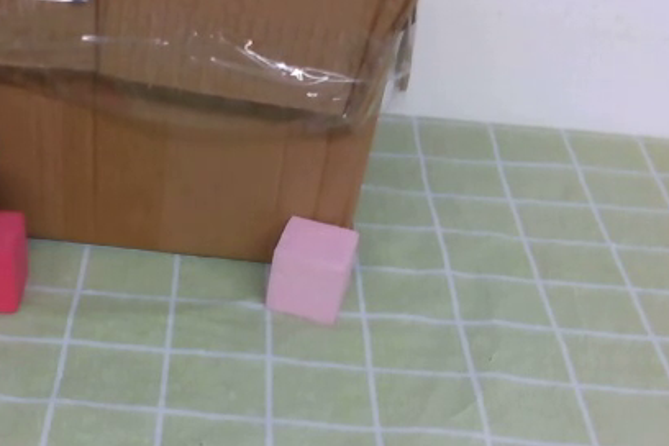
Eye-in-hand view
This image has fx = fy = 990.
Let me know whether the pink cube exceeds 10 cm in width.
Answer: No.
